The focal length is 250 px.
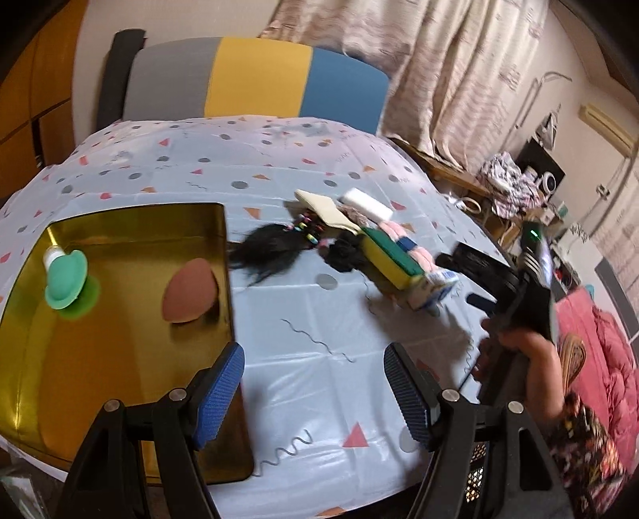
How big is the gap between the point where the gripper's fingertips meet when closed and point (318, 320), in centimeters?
13.5

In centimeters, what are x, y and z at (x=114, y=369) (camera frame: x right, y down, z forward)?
(-18.6, 8.4, 16.0)

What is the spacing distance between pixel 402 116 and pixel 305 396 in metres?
1.337

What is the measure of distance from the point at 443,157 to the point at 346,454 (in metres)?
1.421

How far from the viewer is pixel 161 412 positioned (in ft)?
0.204

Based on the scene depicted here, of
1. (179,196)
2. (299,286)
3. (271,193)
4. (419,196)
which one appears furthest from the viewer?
(419,196)

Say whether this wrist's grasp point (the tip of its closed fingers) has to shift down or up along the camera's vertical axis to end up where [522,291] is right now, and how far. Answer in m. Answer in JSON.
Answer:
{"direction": "up", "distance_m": 0.023}

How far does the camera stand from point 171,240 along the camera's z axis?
278 mm

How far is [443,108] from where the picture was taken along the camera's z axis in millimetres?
897

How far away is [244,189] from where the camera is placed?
1.305 feet

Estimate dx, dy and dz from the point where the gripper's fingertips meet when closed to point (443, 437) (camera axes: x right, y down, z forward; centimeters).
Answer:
(4.0, 1.4, -7.4)

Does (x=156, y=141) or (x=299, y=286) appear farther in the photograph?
(x=156, y=141)

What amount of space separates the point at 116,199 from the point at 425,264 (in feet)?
1.705

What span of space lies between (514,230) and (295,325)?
233.2 cm

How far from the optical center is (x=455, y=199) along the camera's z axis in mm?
1065

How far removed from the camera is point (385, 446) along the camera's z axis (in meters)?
0.186

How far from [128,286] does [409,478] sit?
359 mm

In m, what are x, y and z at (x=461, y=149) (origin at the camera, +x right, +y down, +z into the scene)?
(0.872, -0.768, 1.117)

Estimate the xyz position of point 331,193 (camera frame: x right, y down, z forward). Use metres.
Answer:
(0.035, -0.172, 0.475)

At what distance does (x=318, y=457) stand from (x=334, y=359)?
0.100 m

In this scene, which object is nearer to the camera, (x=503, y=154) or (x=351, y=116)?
(x=351, y=116)

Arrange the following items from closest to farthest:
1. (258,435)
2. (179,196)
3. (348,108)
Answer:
1. (258,435)
2. (179,196)
3. (348,108)

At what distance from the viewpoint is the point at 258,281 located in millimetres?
276

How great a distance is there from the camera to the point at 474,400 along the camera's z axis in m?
0.240

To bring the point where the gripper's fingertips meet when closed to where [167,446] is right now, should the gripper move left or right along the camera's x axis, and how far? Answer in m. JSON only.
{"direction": "left", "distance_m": 0.042}

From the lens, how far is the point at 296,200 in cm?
41.8

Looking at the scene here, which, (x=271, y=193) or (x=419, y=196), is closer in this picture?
(x=271, y=193)
